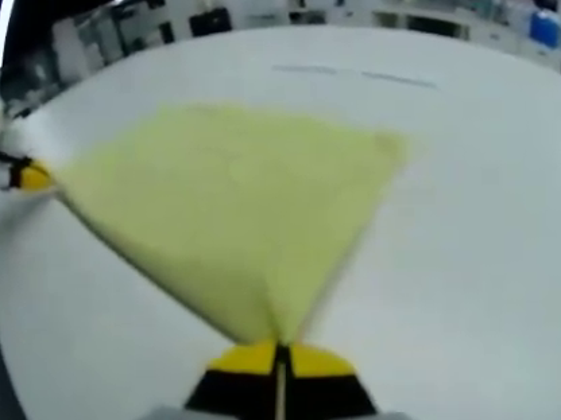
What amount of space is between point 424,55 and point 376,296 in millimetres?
581

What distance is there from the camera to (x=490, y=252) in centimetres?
13.6

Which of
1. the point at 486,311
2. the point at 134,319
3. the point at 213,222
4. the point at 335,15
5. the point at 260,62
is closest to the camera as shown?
the point at 486,311

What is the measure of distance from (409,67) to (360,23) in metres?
1.972

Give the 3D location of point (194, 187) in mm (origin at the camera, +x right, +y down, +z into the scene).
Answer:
(-69, -18, 222)

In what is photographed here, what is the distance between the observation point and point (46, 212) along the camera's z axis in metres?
0.266

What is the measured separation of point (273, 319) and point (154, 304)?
80mm

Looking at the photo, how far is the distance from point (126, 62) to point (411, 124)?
56.08 inches

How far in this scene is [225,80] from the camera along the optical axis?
0.476m

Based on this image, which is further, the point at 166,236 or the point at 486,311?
the point at 166,236

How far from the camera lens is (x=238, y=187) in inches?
8.12

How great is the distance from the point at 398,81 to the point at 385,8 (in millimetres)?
2078

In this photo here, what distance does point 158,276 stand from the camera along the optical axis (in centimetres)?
17.1

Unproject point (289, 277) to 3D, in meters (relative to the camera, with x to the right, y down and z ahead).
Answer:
(0.005, 0.038, 0.155)

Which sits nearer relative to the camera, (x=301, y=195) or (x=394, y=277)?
(x=394, y=277)

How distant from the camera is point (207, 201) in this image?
204mm

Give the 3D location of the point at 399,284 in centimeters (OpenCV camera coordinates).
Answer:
(6.4, 4.0, 13.9)

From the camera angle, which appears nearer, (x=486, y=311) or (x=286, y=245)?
(x=486, y=311)

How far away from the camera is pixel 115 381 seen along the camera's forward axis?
0.406 feet

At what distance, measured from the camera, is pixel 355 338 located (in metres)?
0.125

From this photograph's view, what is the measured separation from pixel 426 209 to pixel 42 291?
0.318m

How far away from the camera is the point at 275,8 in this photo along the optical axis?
230.6 cm

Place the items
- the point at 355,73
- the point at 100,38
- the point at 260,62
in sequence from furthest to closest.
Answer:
the point at 100,38 → the point at 260,62 → the point at 355,73
